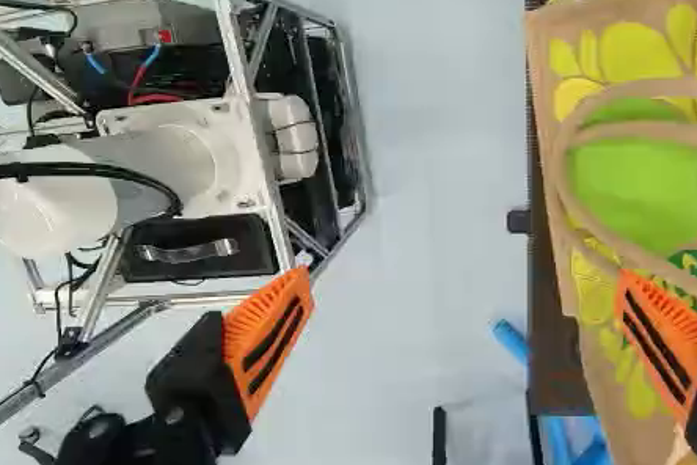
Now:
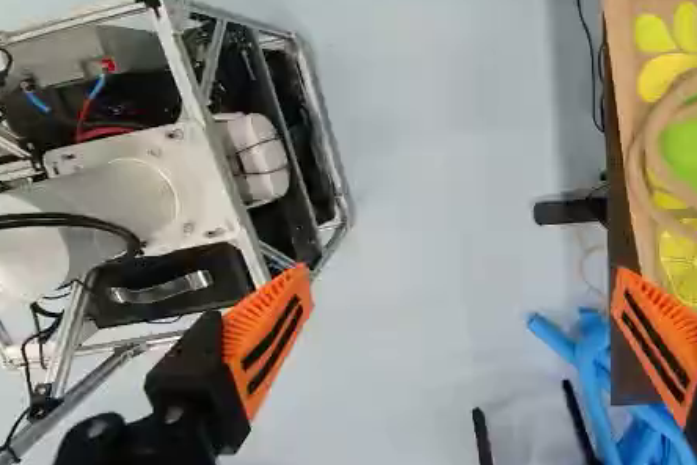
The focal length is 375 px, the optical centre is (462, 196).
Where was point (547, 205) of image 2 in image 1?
[519, 214]
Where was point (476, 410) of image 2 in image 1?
[438, 409]
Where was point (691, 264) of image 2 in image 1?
[593, 283]
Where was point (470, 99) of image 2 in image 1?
[450, 104]
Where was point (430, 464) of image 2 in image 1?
[390, 456]
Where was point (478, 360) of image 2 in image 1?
[442, 359]
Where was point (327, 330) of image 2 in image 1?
hidden
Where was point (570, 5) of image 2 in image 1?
hidden
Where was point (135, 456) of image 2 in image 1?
on the gripper
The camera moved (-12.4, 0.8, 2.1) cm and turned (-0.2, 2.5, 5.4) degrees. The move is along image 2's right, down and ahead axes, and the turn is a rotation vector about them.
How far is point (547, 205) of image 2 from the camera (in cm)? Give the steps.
Match in image 1: (519, 214)
Lens distortion: small
Corrected for the turn = (519, 214) rotated by (0.2, -2.5, -5.4) degrees = (504, 208)
Shift in x = 504 − 547 = -43 px
Pixels from centre = 504 − 462 = 42 px
Depth = (focal length × move right − pixels from centre × move ahead) ÷ shift = (375 × (-12.4) − 42 × 2.1) ÷ (-43) = (-4650 − 88.2) ÷ (-43) = -4738.2 ÷ (-43) = 110.2 cm
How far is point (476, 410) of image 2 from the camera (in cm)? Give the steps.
Match in image 1: (438, 409)
Lens distortion: small
Corrected for the turn = (438, 409) rotated by (0.2, -2.5, -5.4) degrees = (442, 410)
Shift in x = 442 − 476 = -34 px
Pixels from centre = 442 − 462 = -20 px
Depth = (focal length × move right − pixels from centre × move ahead) ÷ shift = (375 × (-12.4) − (-20) × 2.1) ÷ (-34) = (-4650 − (-42)) ÷ (-34) = -4608 ÷ (-34) = 135.5 cm
